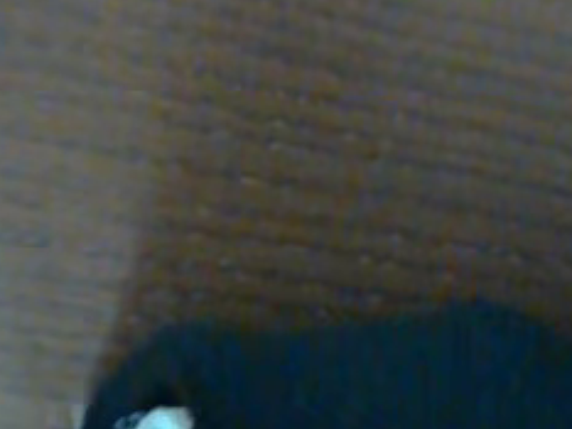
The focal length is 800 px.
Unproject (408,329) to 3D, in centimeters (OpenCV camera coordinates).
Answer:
(1.7, 1.6, 10.6)

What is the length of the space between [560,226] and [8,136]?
7.1 centimetres

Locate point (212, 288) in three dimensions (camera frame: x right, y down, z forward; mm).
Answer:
(-9, 10, 106)

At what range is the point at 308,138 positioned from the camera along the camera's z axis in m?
0.102

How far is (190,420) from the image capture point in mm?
102

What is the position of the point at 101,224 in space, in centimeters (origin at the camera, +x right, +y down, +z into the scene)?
(-2.3, 0.1, 10.4)

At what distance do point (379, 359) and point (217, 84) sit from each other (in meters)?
0.041

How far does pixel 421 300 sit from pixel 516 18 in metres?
0.039

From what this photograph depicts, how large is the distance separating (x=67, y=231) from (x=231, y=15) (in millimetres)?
34

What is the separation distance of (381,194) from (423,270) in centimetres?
1.2

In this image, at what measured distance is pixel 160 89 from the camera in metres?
0.100

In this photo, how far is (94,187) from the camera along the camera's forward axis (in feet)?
0.339

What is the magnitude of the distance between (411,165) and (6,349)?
0.188 ft

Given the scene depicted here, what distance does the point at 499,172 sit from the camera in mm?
102

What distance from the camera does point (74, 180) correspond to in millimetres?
103

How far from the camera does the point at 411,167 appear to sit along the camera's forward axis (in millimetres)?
102

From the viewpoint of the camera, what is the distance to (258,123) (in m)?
0.101

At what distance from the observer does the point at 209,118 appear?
10.1 cm
